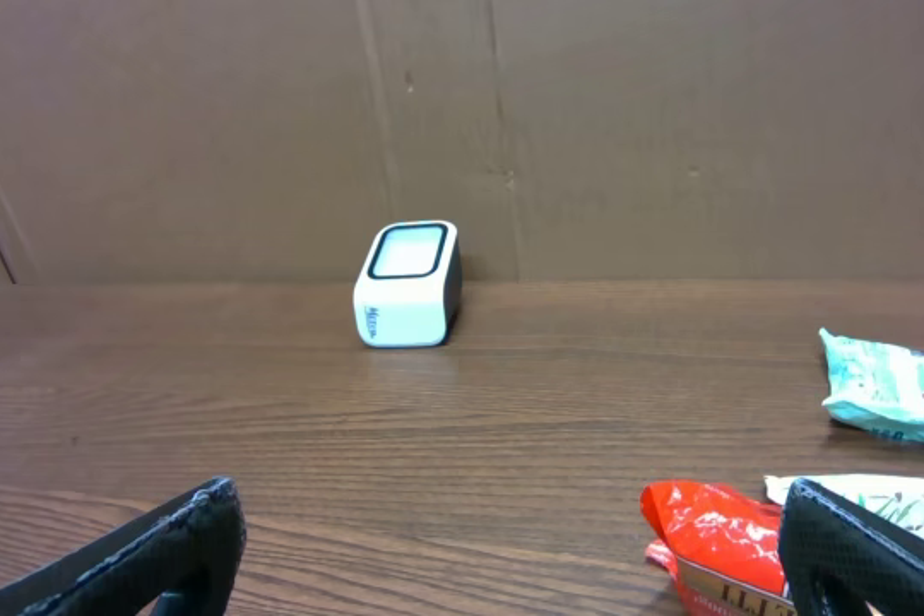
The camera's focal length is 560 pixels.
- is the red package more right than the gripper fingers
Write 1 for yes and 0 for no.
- 1
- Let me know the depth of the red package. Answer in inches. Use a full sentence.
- The depth of the red package is 9.6 inches.
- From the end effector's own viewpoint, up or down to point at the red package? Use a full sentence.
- In the wrist camera image, pointing straight at the red package requires the gripper to move down.
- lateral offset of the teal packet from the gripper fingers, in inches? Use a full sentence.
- Centering the tool tip on the teal packet calls for a sideways translation of 9.7 inches to the right.
